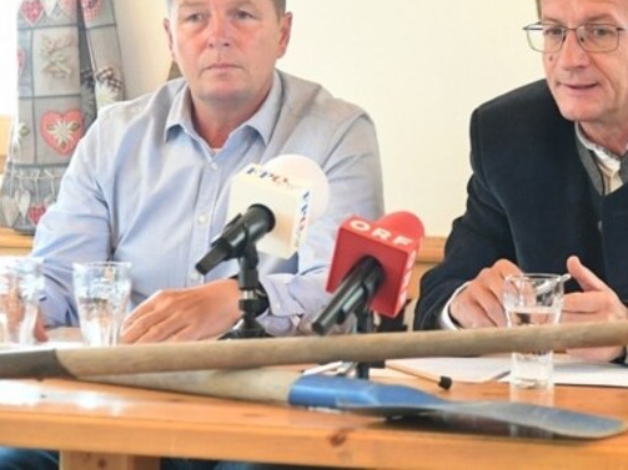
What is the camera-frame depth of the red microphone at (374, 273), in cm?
271.1
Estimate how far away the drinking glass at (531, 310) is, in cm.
290.2
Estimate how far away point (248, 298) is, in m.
2.94
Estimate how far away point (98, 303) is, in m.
3.03
